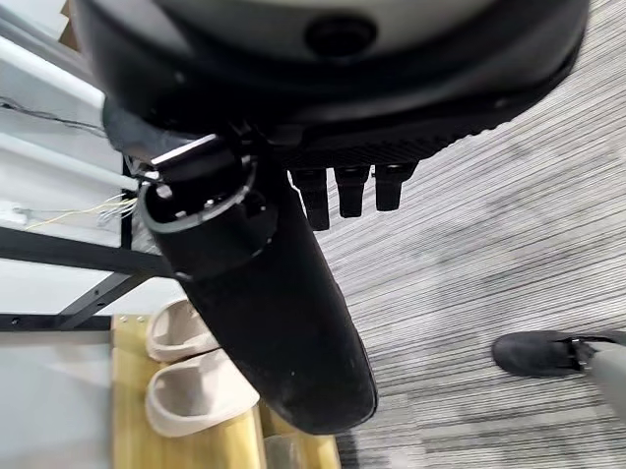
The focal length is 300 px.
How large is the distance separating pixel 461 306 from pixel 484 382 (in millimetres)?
134

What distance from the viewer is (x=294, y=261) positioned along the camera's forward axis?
0.073m

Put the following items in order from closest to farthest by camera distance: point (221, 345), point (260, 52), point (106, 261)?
point (260, 52) < point (221, 345) < point (106, 261)

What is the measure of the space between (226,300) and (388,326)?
611mm

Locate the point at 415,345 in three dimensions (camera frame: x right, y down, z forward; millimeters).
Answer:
(204, 222, 586)

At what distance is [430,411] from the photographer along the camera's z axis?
54.2 centimetres

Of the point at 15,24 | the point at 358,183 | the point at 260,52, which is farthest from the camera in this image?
the point at 15,24

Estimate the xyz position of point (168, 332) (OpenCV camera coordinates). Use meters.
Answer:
(-0.221, 0.151, 0.449)

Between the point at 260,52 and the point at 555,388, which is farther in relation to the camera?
the point at 555,388

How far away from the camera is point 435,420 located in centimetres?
53.5

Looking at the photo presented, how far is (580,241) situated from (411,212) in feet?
0.943

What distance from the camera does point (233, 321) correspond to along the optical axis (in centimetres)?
7.4

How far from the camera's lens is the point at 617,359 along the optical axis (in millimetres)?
339

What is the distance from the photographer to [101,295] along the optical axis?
42.9cm

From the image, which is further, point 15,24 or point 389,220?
point 15,24

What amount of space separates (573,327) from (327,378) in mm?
558

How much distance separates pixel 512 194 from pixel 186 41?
0.652m

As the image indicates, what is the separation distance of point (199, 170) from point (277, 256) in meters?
0.025

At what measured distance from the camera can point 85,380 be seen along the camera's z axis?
0.490m

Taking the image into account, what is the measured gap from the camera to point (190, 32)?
4.2 cm

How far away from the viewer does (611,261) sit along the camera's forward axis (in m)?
0.458

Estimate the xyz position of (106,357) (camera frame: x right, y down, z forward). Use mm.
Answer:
(-374, 223, 528)

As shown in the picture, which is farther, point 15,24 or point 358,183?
point 15,24
